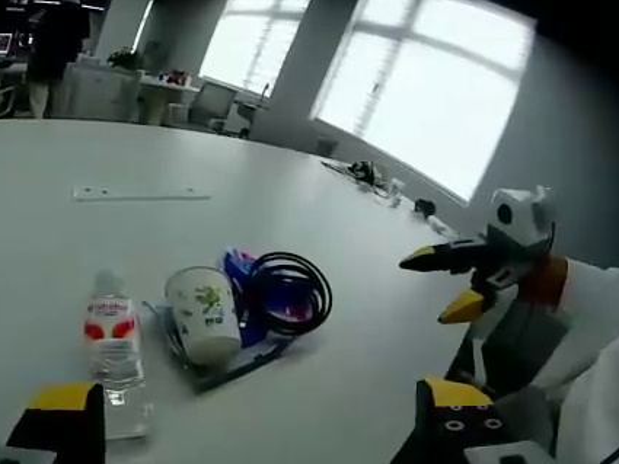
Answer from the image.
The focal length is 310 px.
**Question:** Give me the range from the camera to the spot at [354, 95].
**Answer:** Its depth is about 272.0 cm.

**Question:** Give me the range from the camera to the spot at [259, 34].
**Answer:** Its depth is about 337.9 cm.

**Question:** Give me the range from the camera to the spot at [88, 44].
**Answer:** Its depth is about 371.2 cm.

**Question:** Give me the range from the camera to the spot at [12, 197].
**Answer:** Its depth is about 32.2 cm.

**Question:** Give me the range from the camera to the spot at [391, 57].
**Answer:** Its depth is about 244.0 cm.

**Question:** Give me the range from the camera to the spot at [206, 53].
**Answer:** Its depth is about 402.2 cm.

